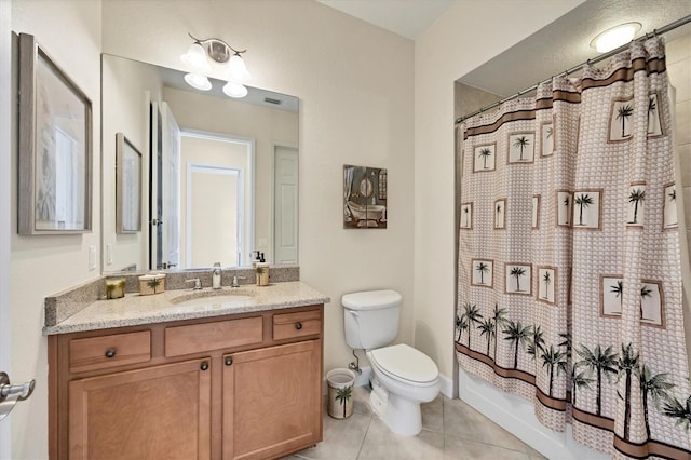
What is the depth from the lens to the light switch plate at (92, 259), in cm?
139.7
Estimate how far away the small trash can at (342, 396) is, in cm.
186.6
